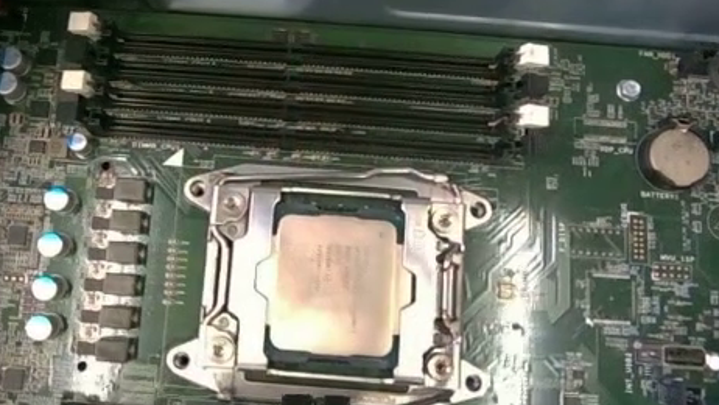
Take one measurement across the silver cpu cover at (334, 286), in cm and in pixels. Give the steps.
Physical span ≈ 8.2 cm
Edges: (204, 283), (461, 289)
Span in pixels = √((461 − 204)² + (289 − 283)²) = 257 px
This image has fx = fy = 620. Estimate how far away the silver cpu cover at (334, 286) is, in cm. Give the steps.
Distance = focal length × physical span / span in pixels = 620 × 8.2 / 257 = 19.8 cm
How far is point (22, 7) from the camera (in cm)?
21.9
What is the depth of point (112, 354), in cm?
19.3
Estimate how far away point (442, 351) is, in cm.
19.4
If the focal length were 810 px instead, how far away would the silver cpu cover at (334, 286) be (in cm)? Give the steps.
Distance = focal length × physical span / span in pixels = 810 × 8.2 / 257 = 25.8 cm
